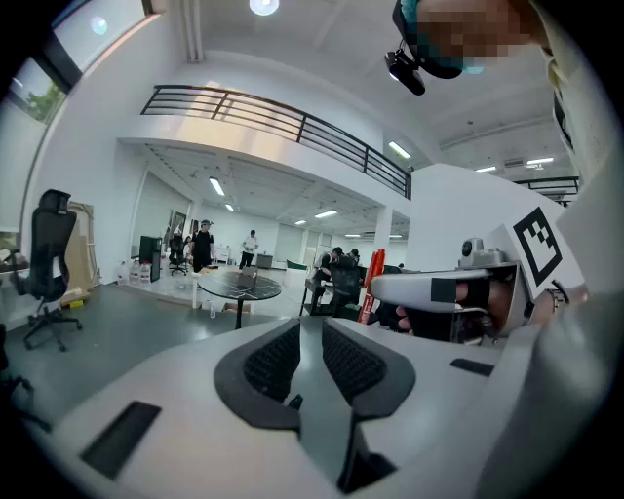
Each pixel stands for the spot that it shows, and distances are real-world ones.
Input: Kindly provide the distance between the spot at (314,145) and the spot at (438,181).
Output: Approx. 334 cm.
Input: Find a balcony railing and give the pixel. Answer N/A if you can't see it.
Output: (282,118)
